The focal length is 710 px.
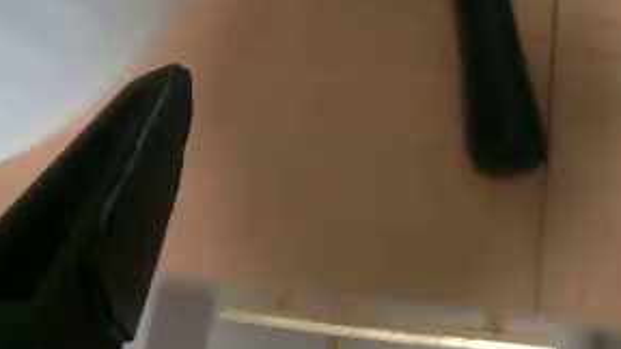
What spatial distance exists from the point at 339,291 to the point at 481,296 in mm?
38

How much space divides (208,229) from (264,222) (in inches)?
0.61

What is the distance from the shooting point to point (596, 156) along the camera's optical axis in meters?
0.190

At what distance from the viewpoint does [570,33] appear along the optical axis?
7.91 inches

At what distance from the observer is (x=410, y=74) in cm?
20.4

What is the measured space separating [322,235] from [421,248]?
0.027 meters

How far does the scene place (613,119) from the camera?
19.2 centimetres

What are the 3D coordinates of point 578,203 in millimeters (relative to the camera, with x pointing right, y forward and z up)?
(74, 188, -8)

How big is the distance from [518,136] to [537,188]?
0.015m

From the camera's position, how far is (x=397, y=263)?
7.55 inches

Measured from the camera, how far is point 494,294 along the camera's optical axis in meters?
0.185

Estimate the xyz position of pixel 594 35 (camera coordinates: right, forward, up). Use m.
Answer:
(0.085, 0.200, 0.041)

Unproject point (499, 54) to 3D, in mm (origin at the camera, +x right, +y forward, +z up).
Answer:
(53, 191, 34)

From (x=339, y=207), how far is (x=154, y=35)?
0.257 ft

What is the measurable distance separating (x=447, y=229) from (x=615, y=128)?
5.7 cm

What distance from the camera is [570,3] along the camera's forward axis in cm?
20.4

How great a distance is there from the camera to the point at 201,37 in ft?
0.711

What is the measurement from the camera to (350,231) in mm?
196
